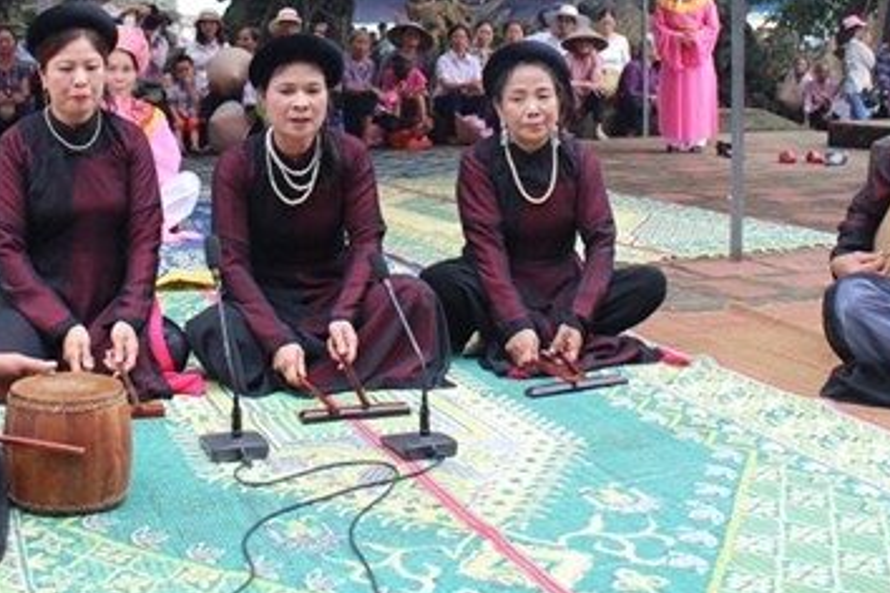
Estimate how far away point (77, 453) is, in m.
3.010
